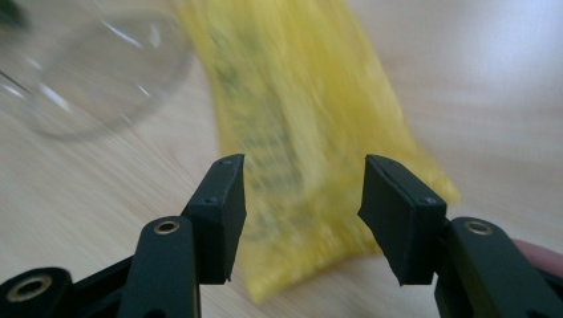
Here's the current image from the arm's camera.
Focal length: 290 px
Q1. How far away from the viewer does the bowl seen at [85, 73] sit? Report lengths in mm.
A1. That's 246 mm.

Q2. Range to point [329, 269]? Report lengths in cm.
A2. I'd say 13.6 cm.

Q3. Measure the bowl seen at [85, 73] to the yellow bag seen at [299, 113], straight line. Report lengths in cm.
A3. Somewhere around 19.8 cm.

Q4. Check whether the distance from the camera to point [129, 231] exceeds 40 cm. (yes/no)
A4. No.

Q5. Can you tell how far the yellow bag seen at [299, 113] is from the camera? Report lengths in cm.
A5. It's roughly 17.5 cm from the lens.

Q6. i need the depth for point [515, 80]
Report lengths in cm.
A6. Around 17.3 cm.

